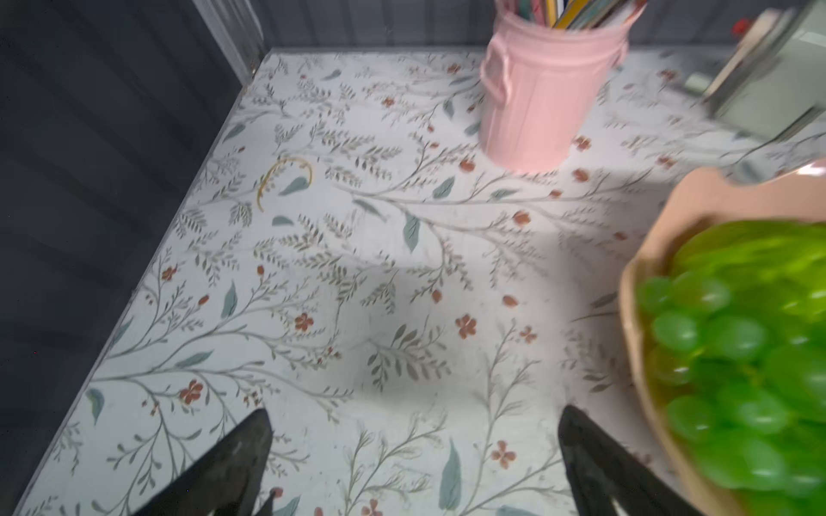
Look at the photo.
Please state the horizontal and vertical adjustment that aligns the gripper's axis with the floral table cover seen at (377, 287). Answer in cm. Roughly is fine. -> Shift 3 cm left and 4 cm down.
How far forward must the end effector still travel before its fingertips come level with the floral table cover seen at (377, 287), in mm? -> Looks like 143 mm.
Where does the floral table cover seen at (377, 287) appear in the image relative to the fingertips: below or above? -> In the image, the floral table cover seen at (377, 287) is above the fingertips.
